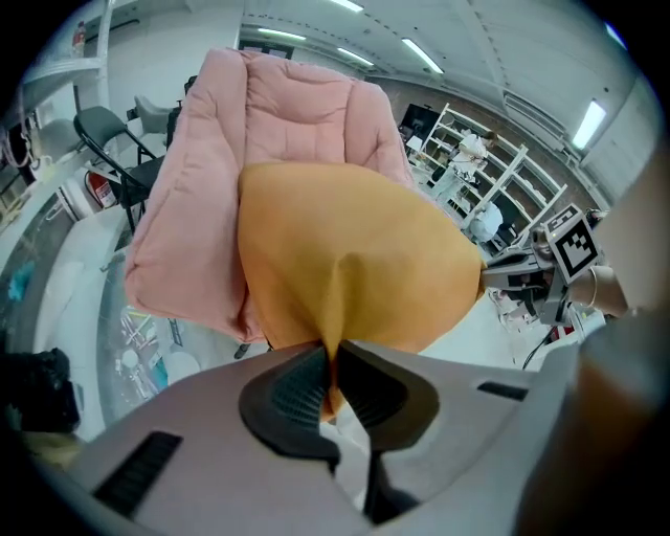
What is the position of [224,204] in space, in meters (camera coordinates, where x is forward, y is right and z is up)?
(0.193, -0.155, 0.086)

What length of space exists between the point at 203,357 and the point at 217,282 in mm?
635

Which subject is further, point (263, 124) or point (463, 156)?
point (463, 156)

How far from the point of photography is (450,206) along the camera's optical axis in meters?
2.987

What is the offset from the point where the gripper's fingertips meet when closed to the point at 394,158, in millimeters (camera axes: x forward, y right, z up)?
(326, 192, 396)

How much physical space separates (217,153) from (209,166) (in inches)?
2.38

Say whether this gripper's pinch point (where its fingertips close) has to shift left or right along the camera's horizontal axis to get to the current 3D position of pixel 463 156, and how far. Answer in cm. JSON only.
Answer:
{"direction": "right", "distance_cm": 181.0}

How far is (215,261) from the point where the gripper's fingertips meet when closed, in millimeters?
171

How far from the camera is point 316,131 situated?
448mm

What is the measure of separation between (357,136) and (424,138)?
444.0 centimetres

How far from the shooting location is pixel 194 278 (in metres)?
0.142

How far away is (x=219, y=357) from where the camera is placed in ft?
1.698

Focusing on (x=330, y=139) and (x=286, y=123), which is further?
(x=330, y=139)

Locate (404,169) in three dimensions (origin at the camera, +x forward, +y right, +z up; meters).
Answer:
(0.441, 0.235, 0.310)

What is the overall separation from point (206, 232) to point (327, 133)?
0.537m

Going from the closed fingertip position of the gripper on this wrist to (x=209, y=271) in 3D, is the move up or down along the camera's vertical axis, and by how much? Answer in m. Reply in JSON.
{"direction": "up", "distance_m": 0.044}

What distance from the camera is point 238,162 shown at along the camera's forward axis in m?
0.346

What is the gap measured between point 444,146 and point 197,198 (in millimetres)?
4709

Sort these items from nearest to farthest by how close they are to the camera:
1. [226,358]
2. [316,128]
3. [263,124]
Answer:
1. [263,124]
2. [316,128]
3. [226,358]

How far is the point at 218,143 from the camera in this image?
9.18 inches

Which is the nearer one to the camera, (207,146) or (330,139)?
(207,146)

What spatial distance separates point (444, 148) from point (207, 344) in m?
5.021

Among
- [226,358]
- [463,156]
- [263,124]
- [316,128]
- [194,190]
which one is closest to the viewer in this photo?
[194,190]

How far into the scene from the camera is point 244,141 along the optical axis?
347 mm

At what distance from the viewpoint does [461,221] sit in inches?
106.26

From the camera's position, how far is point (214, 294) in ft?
0.560

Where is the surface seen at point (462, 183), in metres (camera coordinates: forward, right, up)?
(1.757, 1.883, 1.170)
